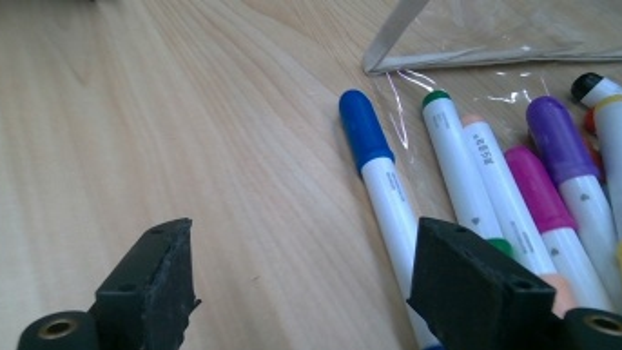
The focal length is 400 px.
**Question:** Longest side of the purple-capped marker at pixel (553, 131) — how long?
A) 84 millimeters
B) 178 millimeters
**Answer:** A

**Question:** How wide is the purple-capped marker at pixel (553, 131), for grasping purposes?
A) 85 millimeters
B) 27 millimeters
C) 15 millimeters
D) 48 millimeters
**Answer:** C

**Question:** what's the real distance the purple-capped marker at pixel (553, 131) to the blue-capped marker at pixel (372, 155)
A) 42 millimeters
B) 343 millimeters
C) 85 millimeters
D) 170 millimeters
**Answer:** C

**Question:** Can you tell how far the purple-capped marker at pixel (553, 131) is from the camera?
A) 93 millimeters
B) 179 millimeters
**Answer:** B

